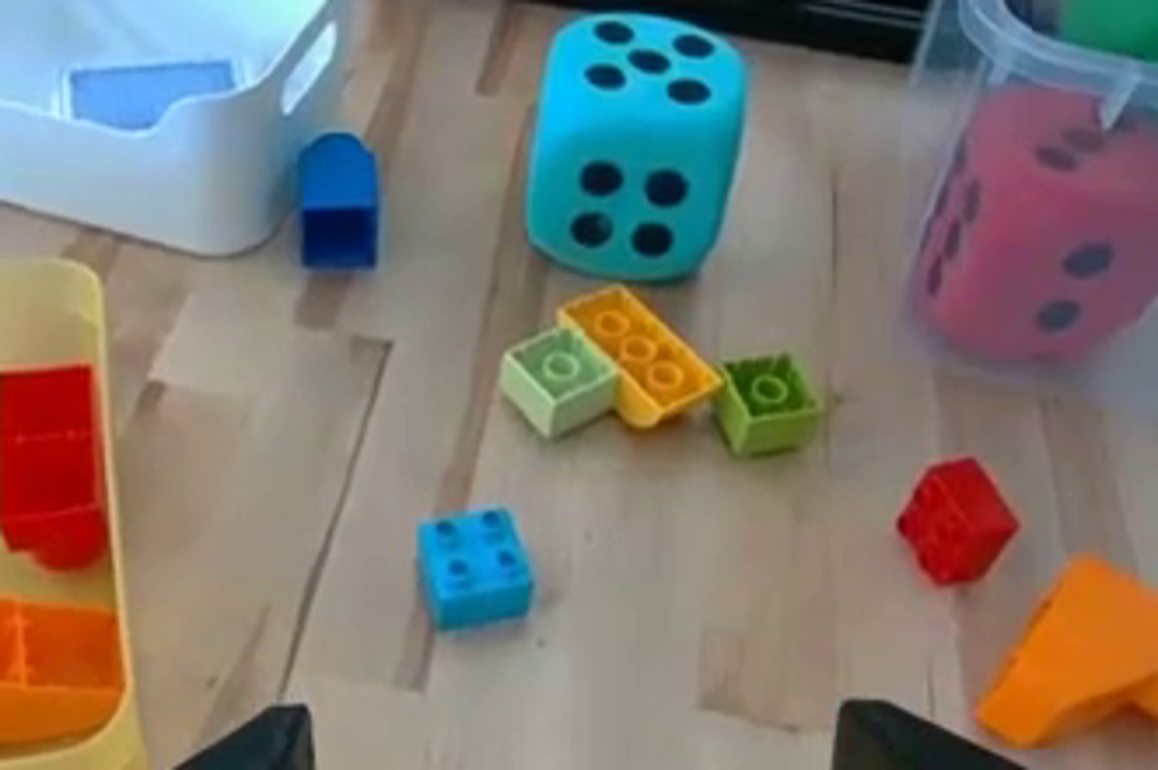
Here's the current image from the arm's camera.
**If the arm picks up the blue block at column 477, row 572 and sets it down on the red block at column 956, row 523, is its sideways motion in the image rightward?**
Yes.

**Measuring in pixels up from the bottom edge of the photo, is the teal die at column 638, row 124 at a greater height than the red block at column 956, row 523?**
Yes.

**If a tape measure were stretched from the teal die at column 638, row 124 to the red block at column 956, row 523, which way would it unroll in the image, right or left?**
Right.

